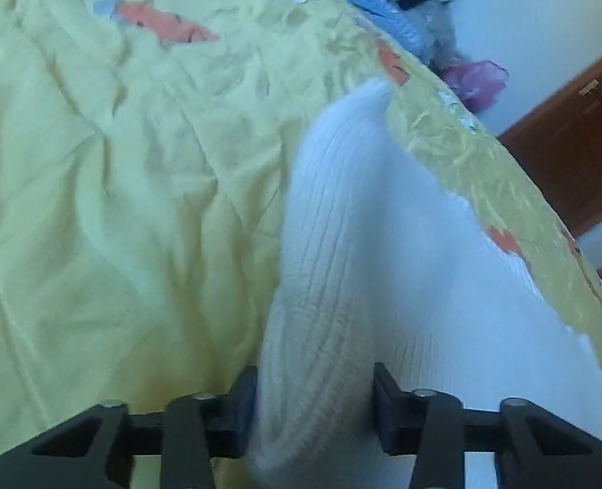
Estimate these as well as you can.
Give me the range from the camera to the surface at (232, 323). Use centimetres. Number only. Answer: 16.9
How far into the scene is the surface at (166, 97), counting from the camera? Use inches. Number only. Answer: 8.4
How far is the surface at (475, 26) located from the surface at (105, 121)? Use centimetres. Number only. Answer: 231.5
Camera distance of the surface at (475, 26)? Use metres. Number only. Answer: 1.921
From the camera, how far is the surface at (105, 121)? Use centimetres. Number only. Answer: 17.6
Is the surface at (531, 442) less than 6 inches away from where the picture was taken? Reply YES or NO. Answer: YES.
